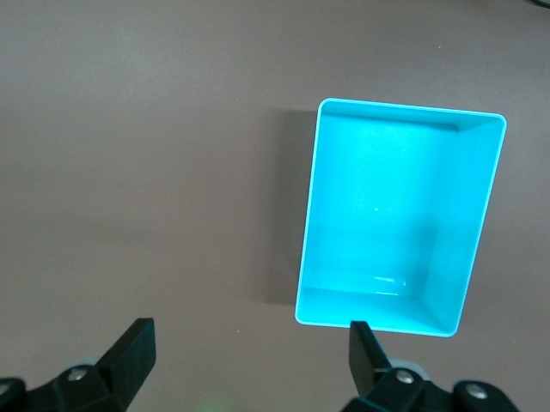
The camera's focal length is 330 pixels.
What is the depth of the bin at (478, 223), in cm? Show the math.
True size ≈ 25.6 cm
Opposite edges: (307, 208), (482, 228)
Size in the image = √((482 − 307)² + (228 − 208)²) = 176 px
Distance = focal length × true size / size in the image = 330 × 25.6 / 176 = 48.0 cm
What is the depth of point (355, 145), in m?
0.537
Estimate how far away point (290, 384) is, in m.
0.630
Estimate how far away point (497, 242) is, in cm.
56.5
